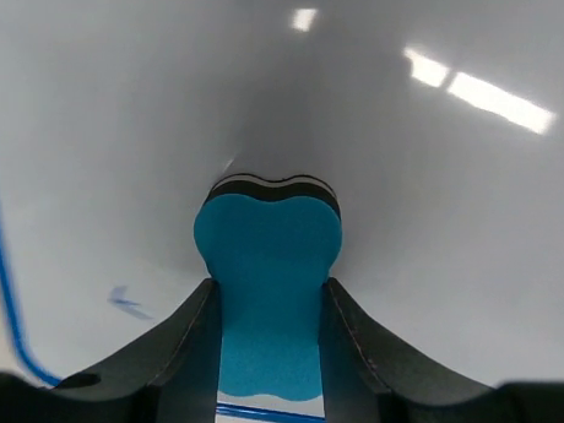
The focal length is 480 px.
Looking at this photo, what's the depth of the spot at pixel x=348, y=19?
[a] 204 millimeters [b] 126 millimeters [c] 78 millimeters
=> b
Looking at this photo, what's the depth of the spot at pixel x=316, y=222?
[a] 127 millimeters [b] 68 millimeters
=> a
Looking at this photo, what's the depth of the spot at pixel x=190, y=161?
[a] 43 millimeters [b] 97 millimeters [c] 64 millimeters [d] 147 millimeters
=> d
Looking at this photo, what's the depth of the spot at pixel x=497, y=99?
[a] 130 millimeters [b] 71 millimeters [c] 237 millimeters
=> a
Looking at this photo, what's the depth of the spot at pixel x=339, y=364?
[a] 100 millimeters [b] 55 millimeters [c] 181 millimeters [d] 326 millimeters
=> a
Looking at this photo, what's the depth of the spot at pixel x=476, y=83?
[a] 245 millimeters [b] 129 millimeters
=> b
